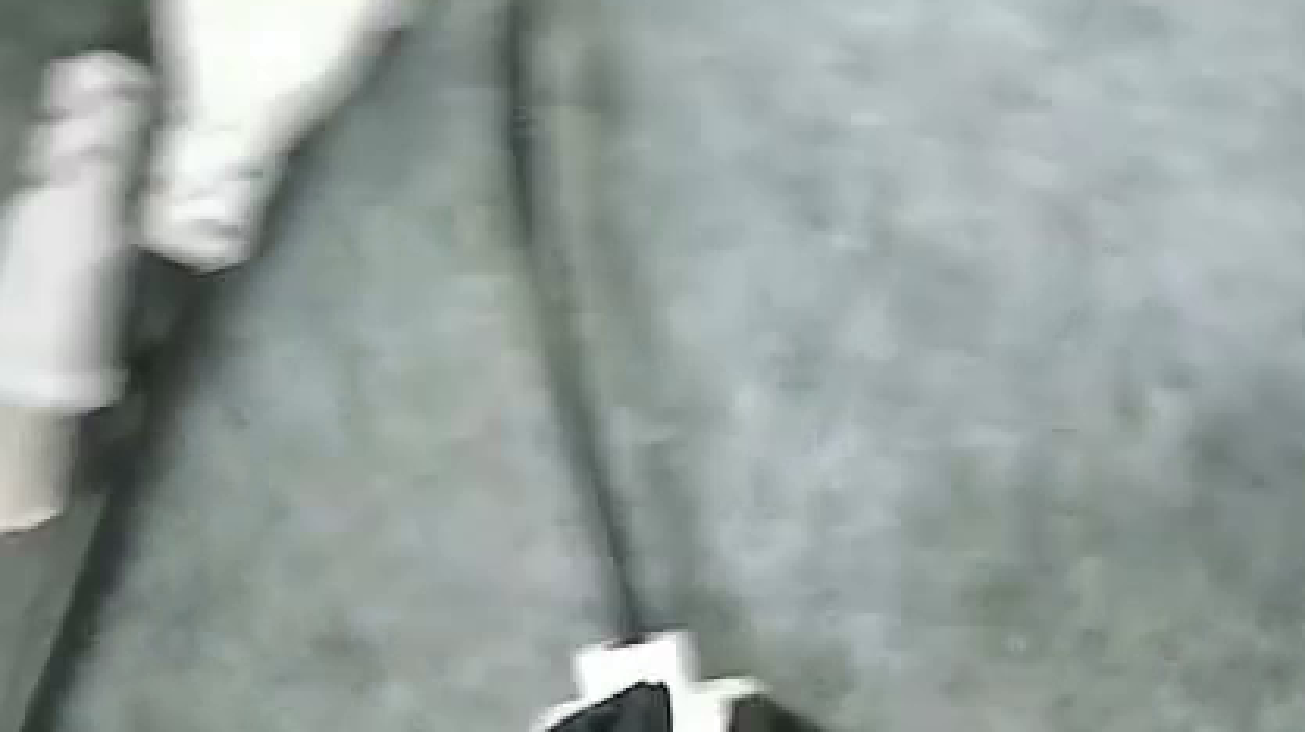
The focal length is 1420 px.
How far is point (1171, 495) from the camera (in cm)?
17.7
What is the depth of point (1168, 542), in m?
0.178
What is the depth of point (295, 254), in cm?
17.6
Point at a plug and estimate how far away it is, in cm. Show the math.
Location: (273, 4)
Opposite edges: (153, 20), (387, 34)
Span in the image = √((387 − 153)² + (34 − 20)²) = 234 px
Actual span ≈ 2.9 cm
Distance = focal length × actual span / span in the image = 1420 × 2.9 / 234 = 17.6 cm
